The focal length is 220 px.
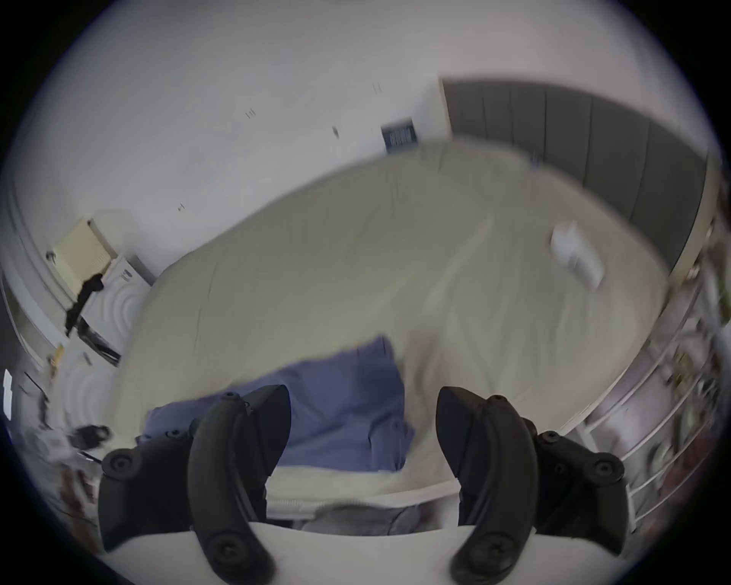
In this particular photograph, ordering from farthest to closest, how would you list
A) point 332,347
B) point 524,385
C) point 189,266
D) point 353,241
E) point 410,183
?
point 189,266 > point 410,183 > point 353,241 > point 332,347 > point 524,385

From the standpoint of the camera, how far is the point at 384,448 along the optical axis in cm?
19.1

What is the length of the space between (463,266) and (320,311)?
0.277m

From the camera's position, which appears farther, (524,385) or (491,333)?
(491,333)

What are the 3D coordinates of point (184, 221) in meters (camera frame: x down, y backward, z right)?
(-0.439, -0.973, -1.110)

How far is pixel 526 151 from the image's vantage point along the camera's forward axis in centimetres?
47.6

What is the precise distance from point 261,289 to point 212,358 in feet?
0.683

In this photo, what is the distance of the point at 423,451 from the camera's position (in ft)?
0.694

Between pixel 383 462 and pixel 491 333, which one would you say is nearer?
pixel 383 462

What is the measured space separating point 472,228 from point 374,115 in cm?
89.1

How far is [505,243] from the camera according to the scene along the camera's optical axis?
360 millimetres

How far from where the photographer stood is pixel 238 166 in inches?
34.34

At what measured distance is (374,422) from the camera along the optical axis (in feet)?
0.675

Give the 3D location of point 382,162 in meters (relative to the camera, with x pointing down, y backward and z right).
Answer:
(-0.575, -0.841, 0.075)

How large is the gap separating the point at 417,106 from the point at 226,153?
1016 millimetres

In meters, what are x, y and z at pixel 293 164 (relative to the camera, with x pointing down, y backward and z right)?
(-0.660, -0.949, -0.372)

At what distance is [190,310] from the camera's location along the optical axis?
1.874 ft

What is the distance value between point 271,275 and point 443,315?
0.424 m

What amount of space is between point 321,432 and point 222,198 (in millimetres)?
1260

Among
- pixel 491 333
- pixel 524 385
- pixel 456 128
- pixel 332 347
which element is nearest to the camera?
pixel 524 385

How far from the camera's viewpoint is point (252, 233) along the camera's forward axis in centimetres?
77.7

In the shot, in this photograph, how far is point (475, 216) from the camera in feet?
1.397

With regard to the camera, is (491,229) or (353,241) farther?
(353,241)
